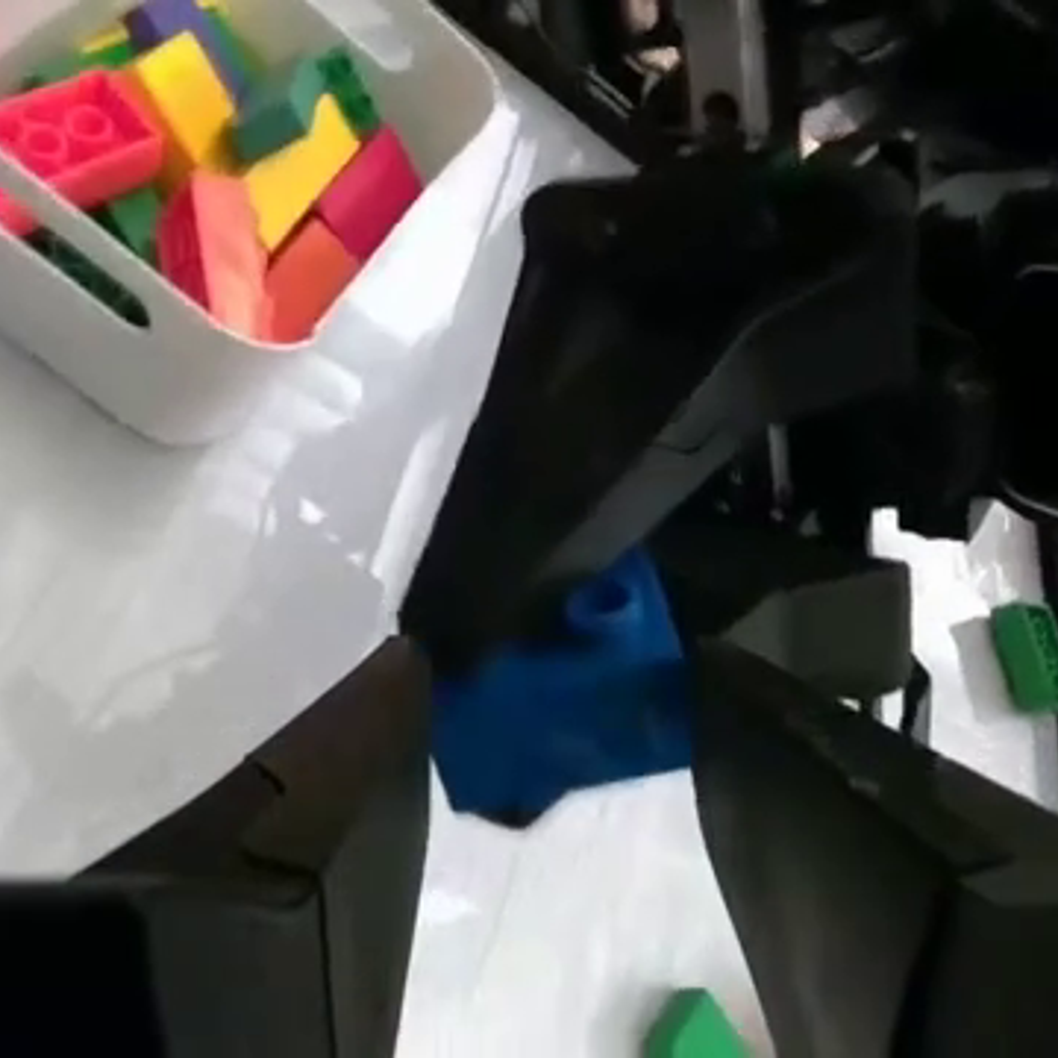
**Is it correct to say that the orange brick at (x=315, y=265) sits nearer to the camera than the small blue block at (x=562, y=721)?**
no

**Approaching the small blue block at (x=562, y=721) to sweep it apart from the orange brick at (x=315, y=265): come at it from the right or left, in camera terms?**
left

**With only the camera's flash as light, would the small blue block at (x=562, y=721) receive less flash light than the orange brick at (x=315, y=265)?**
no

**If this photo were rotated a quarter turn clockwise, would the small blue block at (x=562, y=721) end up below or above the yellow block at (x=177, y=77)?**
below

**If you covered the half of the photo that doesn't show the orange brick at (x=315, y=265), which half would stay visible, right or left?**
left

**If someone at the camera is told to take the leftmost of the two, which do they pick, the pink block at (x=368, y=201) or the yellow block at (x=177, y=77)?**
the yellow block

